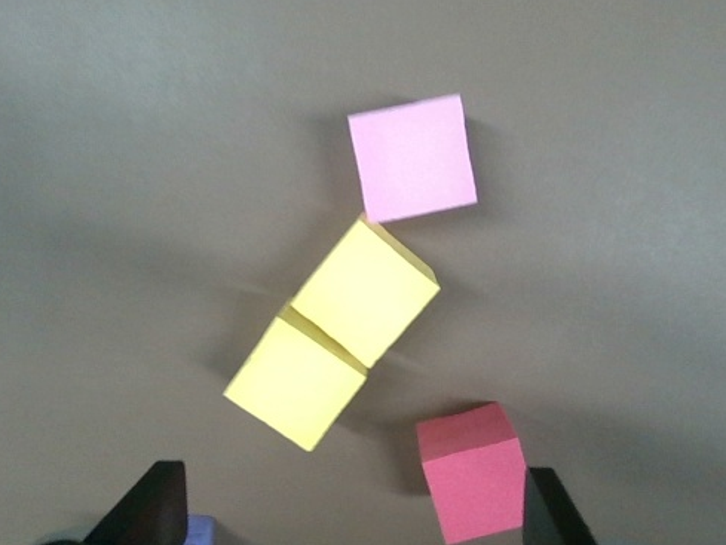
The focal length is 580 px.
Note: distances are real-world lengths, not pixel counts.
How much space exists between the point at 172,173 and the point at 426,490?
28.2cm

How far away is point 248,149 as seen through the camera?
37.6cm

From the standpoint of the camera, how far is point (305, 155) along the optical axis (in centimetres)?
37.5

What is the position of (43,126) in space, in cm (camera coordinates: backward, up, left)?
(-37.8, 9.3, 20.4)

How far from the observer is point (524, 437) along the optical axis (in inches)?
15.88

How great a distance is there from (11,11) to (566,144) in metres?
0.36

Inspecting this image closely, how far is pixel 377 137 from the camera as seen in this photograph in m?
0.31

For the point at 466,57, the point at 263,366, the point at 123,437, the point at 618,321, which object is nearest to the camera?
the point at 263,366

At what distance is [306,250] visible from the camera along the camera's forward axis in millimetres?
386

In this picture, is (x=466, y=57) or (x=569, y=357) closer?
(x=466, y=57)

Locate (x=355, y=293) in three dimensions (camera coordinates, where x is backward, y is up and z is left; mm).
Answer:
(-329, -12, 4)

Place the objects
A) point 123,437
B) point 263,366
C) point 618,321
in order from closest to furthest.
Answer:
point 263,366 → point 618,321 → point 123,437

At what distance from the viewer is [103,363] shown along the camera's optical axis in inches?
15.91

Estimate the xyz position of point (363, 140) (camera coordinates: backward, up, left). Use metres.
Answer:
(-0.313, 0.072, 0.000)

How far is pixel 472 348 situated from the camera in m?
0.39

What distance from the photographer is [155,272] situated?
39.2 cm

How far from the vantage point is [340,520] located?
0.42m

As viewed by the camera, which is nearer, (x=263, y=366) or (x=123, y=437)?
(x=263, y=366)

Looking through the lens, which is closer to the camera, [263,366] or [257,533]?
[263,366]

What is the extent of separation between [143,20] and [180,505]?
31.8cm

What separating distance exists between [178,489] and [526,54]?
0.32 meters

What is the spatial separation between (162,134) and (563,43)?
0.26 metres

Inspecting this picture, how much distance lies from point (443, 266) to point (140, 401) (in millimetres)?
231
